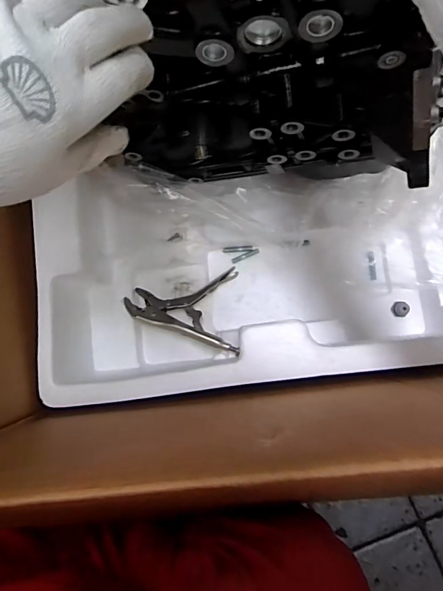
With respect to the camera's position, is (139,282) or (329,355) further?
(139,282)

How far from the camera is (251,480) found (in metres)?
0.229

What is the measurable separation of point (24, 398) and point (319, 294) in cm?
43.3

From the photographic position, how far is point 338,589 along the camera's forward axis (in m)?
0.252

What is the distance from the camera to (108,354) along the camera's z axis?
1.969ft

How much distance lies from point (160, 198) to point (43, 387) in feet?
0.884

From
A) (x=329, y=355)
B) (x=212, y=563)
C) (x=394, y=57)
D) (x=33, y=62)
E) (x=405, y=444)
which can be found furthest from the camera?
(x=329, y=355)

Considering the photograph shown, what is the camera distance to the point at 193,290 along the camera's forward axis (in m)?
0.640

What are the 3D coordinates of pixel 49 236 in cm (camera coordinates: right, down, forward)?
(-20.2, -6.9, 48.6)

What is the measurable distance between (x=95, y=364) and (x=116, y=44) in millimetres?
442

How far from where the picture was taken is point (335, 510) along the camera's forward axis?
0.667 m

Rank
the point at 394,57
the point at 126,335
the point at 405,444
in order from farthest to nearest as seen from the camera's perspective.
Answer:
the point at 126,335 > the point at 394,57 > the point at 405,444

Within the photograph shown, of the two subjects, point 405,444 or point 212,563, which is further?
point 212,563

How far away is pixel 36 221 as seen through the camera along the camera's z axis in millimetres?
487

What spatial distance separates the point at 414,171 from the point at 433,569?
0.631 meters

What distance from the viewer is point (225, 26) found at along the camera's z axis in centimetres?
32.6

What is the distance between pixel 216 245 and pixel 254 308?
112 millimetres

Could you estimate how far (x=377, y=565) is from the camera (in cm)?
66.2

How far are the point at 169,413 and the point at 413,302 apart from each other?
0.413m

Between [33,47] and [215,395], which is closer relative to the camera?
[33,47]

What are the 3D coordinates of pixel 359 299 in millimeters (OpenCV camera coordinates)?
(215, 6, 643)

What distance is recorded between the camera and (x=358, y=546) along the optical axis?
0.663m

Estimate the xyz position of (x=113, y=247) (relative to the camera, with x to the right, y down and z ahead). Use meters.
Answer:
(-0.156, -0.069, 0.596)
